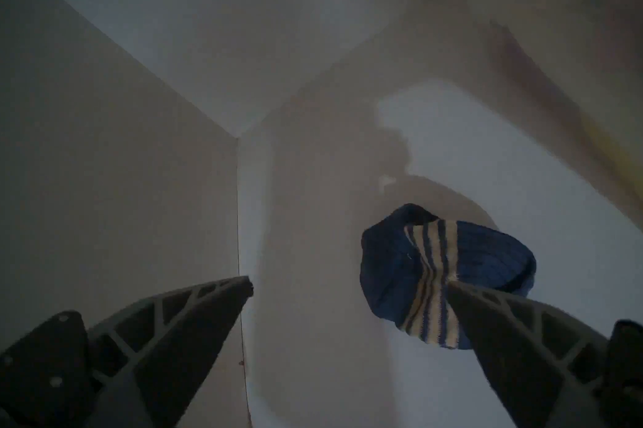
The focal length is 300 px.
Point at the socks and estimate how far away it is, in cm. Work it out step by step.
Location: (445, 257)
Opposite edges: (422, 340), (460, 221)
Apparent size = √((460 − 422)² + (340 − 221)²) = 125 px
Actual size ≈ 8.2 cm
Distance = focal length × actual size / apparent size = 300 × 8.2 / 125 = 19.7 cm
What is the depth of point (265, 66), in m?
0.456
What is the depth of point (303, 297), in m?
0.309
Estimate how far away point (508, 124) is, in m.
0.265
